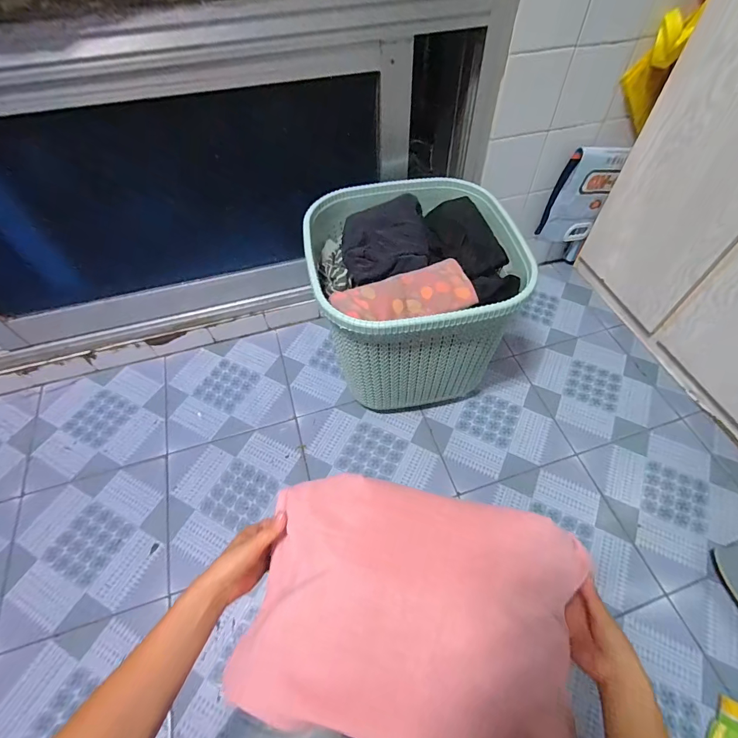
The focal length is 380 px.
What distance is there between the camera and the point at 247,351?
104.7 cm

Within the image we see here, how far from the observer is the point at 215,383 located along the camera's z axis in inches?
39.01

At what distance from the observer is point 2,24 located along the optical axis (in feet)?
1.808

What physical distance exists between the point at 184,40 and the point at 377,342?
546 mm

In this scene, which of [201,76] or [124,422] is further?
[124,422]

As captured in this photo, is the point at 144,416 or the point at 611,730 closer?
the point at 611,730

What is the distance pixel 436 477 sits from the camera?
0.832 m

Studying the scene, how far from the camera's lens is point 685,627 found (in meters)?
0.654

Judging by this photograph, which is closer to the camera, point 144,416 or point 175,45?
point 175,45

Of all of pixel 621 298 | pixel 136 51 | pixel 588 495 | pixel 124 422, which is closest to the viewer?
pixel 136 51

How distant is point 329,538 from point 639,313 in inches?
39.89

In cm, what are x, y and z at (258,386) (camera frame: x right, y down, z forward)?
(-27.9, 4.9, 98.0)

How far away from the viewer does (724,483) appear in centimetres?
79.0

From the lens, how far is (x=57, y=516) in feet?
2.655

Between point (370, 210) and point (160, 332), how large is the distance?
2.045 feet

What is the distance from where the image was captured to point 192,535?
78.5 centimetres

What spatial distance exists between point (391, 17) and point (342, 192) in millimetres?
286

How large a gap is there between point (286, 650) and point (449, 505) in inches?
8.94

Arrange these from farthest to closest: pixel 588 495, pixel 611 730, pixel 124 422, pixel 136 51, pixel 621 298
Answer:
pixel 621 298 > pixel 124 422 > pixel 588 495 > pixel 136 51 > pixel 611 730

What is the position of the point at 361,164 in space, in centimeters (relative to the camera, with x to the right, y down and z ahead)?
(-1.2, -44.6, 85.1)

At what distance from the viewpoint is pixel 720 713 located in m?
0.575

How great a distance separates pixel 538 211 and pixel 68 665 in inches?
55.54

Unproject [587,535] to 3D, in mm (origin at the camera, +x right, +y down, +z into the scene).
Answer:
(448, 343, 740)
